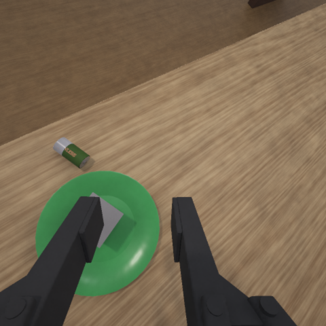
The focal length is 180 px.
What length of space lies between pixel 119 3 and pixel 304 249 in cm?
171.4

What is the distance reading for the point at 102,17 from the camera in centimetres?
121.8

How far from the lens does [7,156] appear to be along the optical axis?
0.907 ft

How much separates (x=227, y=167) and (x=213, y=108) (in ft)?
0.46

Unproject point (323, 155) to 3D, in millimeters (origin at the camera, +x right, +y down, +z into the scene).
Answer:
(403, -20, 466)

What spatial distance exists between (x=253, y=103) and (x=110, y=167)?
1.236 feet

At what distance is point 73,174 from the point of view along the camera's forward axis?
0.29 metres

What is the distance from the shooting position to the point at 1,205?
0.26 metres

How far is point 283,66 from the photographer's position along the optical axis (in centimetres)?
52.5

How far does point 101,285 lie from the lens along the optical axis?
250 millimetres

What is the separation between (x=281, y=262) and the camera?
352mm

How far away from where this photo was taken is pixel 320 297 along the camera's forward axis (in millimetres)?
353

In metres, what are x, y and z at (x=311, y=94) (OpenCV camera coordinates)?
(0.421, -0.196, 0.523)

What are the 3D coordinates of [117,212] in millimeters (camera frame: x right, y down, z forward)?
(-62, 67, 242)

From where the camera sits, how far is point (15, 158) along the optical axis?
0.28 metres
